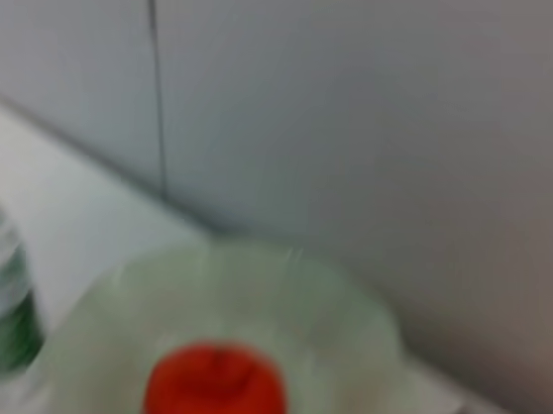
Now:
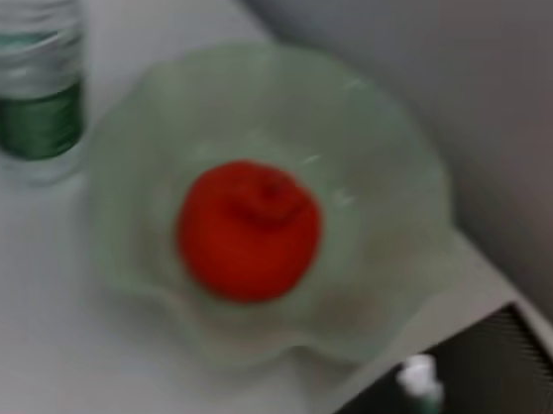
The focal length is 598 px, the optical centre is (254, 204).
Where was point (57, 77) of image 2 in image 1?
[8, 298]
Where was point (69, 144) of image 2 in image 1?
[30, 356]
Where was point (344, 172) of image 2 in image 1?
[297, 333]
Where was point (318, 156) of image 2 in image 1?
[271, 324]
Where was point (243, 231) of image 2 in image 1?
[198, 406]
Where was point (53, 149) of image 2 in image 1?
[13, 364]
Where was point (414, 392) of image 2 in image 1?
out of view
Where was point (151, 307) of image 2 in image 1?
out of view
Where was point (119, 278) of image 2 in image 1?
out of view
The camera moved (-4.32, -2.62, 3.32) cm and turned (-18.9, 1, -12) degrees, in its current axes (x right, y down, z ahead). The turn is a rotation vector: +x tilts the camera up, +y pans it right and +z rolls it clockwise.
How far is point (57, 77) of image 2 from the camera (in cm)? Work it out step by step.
Match in image 1: (8, 298)
Lens distortion: small
With the camera's turn undone = (8, 298) rotated by (18.9, -1, 12) degrees = (-2, 44)
Parallax in x = -2 − 57 = -59 px
Pixels from centre = -2 − 254 = -256 px
Depth = (focal length × move right − pixels from centre × move ahead) / parallax = (598 × (-4.32) − (-256) × 3.32) / (-59) = (-2583.36 − (-849.92)) / (-59) = -1733.44 / (-59) = 29.4 cm
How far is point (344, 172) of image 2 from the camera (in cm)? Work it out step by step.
Match in image 1: (297, 333)
Lens distortion: small
With the camera's turn undone = (297, 333) rotated by (18.9, -1, 12) degrees = (279, 140)
Parallax in x = 279 − 344 = -65 px
Pixels from centre = 279 − 254 = 25 px
Depth = (focal length × move right − pixels from centre × move ahead) / parallax = (598 × (-4.32) − 25 × 3.32) / (-65) = (-2583.36 − 83) / (-65) = -2666.36 / (-65) = 41.0 cm
